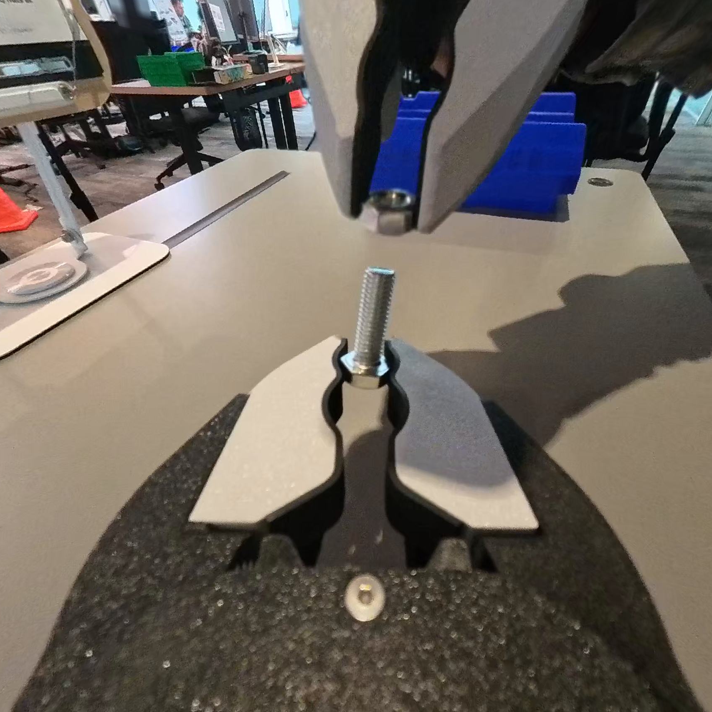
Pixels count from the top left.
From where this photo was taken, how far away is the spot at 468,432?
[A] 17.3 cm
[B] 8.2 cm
B
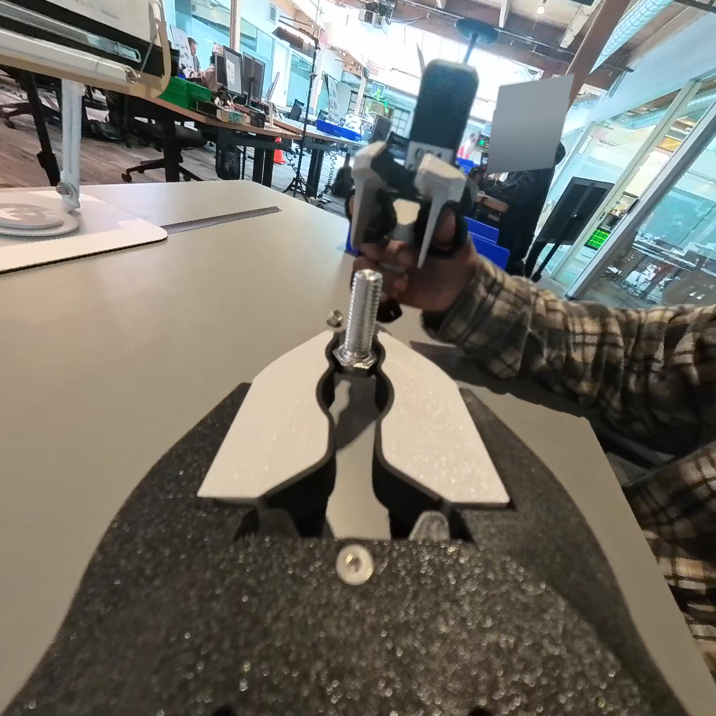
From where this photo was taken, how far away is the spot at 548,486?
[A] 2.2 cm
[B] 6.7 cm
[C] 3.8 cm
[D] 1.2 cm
B
